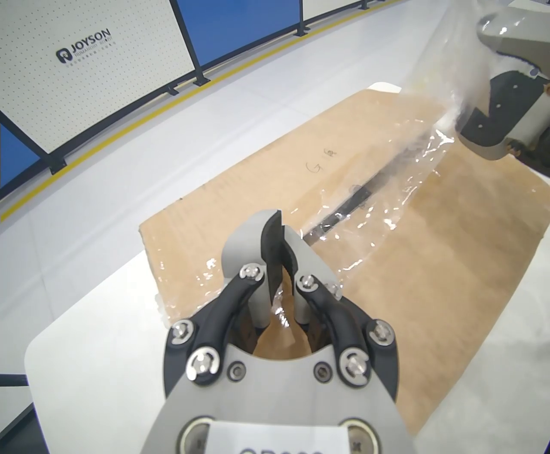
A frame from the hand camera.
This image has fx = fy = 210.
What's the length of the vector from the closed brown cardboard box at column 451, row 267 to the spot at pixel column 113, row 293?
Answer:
Approx. 0.44 m
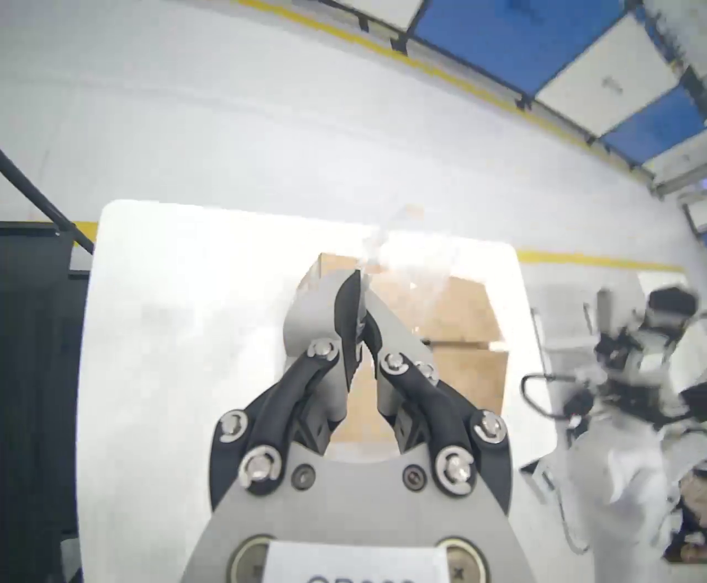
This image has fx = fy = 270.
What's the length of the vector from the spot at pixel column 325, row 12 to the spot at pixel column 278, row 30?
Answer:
Approx. 0.48 m
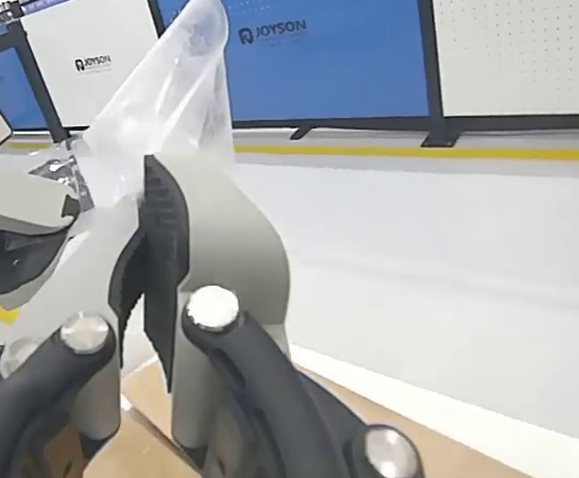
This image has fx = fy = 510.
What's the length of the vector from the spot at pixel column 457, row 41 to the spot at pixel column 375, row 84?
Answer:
Approx. 0.43 m
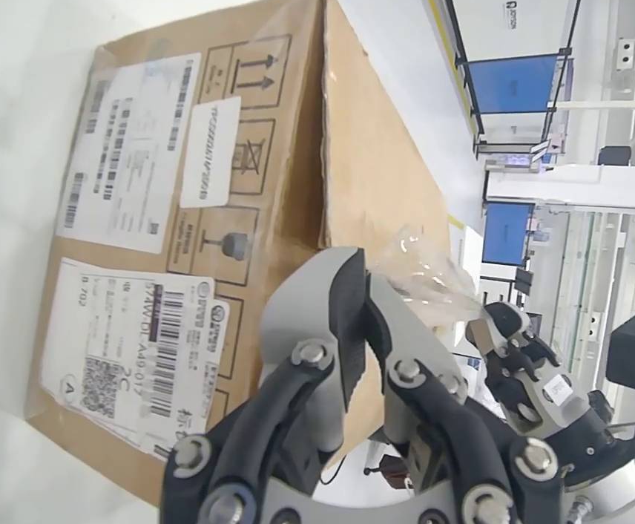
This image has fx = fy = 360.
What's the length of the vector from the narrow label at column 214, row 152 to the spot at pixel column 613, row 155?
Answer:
Approx. 6.71 m
